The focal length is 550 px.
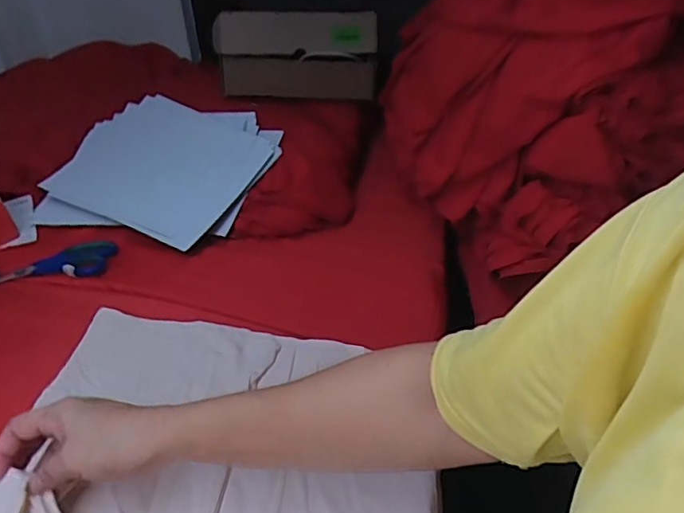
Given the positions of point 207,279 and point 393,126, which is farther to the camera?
point 393,126

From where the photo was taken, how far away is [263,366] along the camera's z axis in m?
0.57

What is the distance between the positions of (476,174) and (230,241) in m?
0.34

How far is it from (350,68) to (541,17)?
380mm

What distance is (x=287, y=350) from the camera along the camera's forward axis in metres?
0.59

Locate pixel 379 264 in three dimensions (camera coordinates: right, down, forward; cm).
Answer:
(5.1, 1.1, 73.9)

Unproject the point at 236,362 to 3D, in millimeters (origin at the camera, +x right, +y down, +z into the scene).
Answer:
(-108, 108, 569)

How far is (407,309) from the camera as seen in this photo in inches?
27.62

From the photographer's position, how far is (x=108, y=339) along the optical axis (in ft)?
1.91

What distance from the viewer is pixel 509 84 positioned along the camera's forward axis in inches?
24.52

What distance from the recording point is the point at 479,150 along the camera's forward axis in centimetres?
67.3

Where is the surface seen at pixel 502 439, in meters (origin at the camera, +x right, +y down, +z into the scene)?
(0.093, 0.105, 0.316)

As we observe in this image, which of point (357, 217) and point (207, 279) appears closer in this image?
point (207, 279)

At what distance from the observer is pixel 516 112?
63.8 cm

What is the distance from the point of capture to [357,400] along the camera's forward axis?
381mm

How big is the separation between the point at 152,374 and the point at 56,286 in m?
0.21

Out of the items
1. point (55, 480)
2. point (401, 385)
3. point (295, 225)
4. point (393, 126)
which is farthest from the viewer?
point (393, 126)

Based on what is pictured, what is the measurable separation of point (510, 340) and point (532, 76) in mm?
431

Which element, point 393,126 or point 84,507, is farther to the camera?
point 393,126

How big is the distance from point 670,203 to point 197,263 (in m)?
0.57

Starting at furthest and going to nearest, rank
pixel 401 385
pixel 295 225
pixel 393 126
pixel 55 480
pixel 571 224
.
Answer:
pixel 393 126 → pixel 295 225 → pixel 571 224 → pixel 55 480 → pixel 401 385

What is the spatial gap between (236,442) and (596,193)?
0.44m

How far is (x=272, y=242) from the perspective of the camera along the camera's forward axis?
74.4cm
